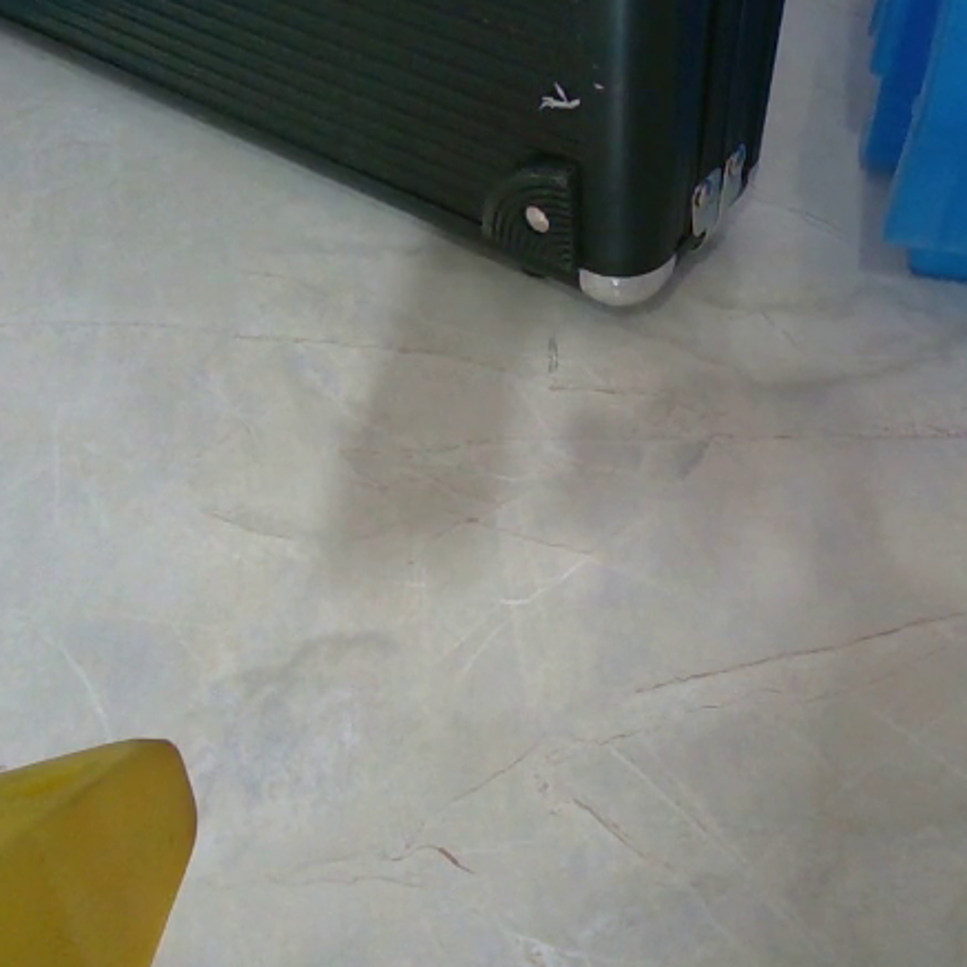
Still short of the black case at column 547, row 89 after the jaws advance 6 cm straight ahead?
Yep.
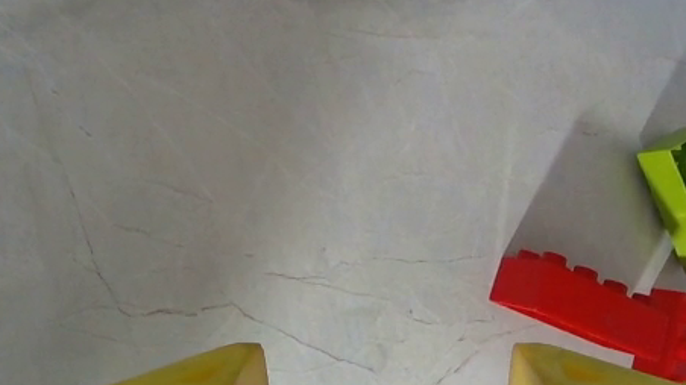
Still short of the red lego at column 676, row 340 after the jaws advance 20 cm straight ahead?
Nope.
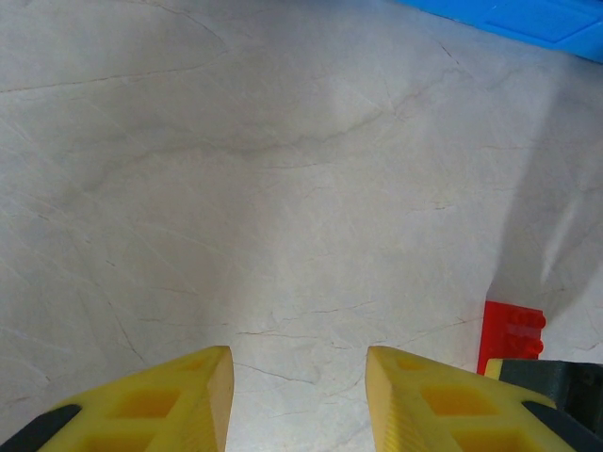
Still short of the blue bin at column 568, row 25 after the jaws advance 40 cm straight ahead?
Nope.
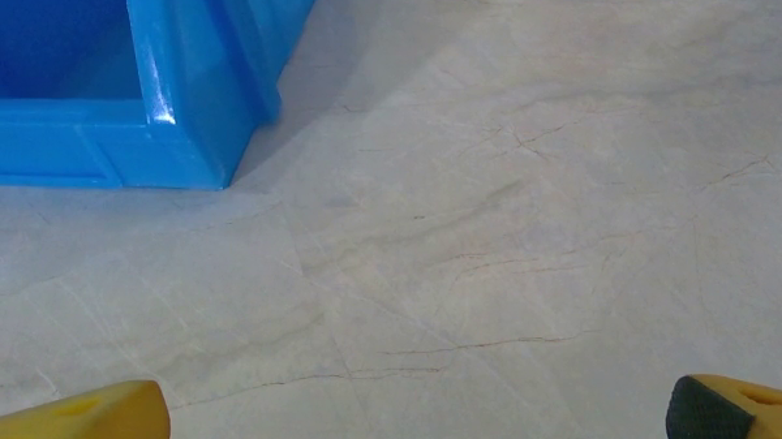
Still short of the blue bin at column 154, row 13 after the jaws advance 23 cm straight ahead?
Nope.
